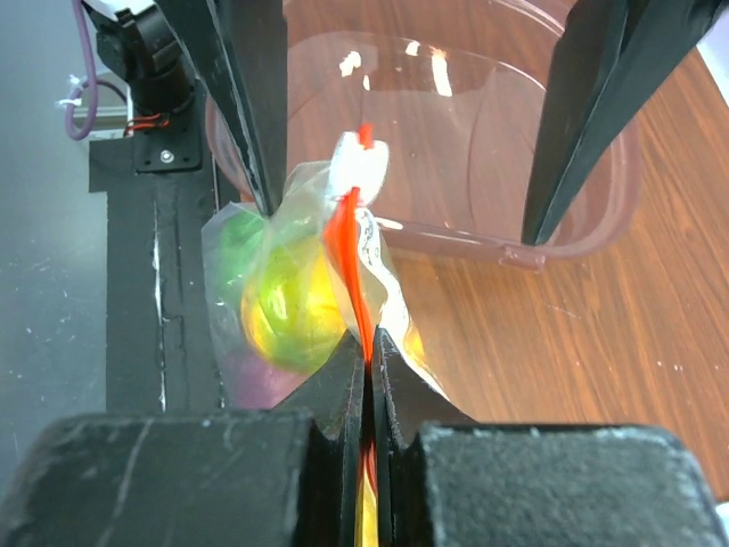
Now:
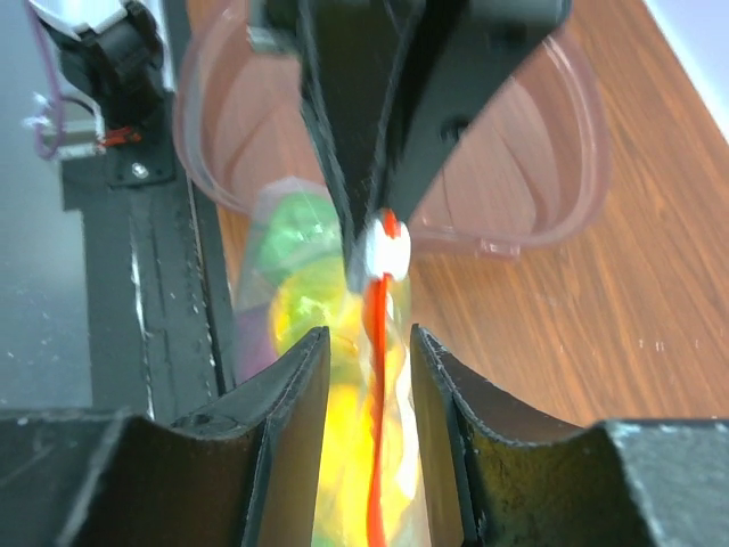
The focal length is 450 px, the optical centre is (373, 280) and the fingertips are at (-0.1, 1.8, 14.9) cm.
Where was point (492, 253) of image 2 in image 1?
[516, 261]
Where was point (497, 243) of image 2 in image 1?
[520, 251]
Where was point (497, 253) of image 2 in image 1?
[520, 262]
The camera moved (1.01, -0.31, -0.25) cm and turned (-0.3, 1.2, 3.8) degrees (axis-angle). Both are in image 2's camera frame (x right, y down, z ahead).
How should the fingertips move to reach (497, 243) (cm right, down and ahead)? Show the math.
In image 1: (520, 251)
Lens distortion: small, but the parallax is too slight for a reliable depth
Depth ≈ 38.9 cm
Right of the camera = (x - centre x) * depth / focal length = (497 - 373) * 38.9 / 450 = 10.7 cm
Down from the camera = (y - centre y) * depth / focal length = (243 - 280) * 38.9 / 450 = -3.2 cm
Offset = (right, down, depth) - fingertips = (10.7, -3.2, 38.9) - (-0.1, 1.8, 14.9) = (10.8, -5.0, 24.0) cm
Between the fingers? no
